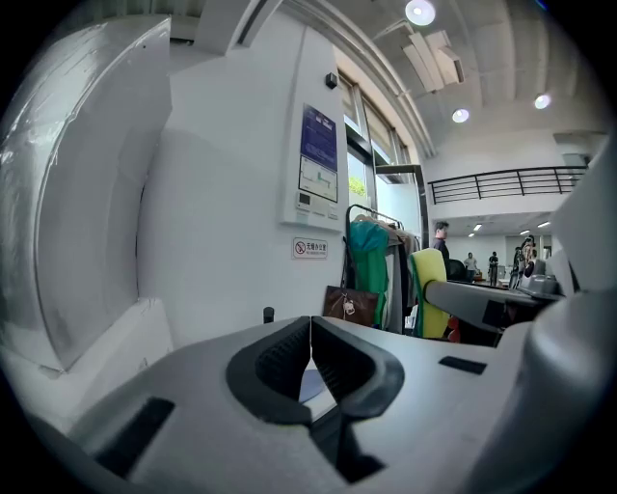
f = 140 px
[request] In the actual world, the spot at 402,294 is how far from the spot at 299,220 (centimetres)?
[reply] 83.0
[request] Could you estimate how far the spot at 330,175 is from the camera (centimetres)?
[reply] 86.7
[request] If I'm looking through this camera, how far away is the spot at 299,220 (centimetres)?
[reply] 71.5
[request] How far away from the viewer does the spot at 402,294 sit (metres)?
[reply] 0.860
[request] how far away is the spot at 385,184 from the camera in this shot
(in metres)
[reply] 2.460
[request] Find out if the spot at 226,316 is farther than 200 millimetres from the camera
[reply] yep
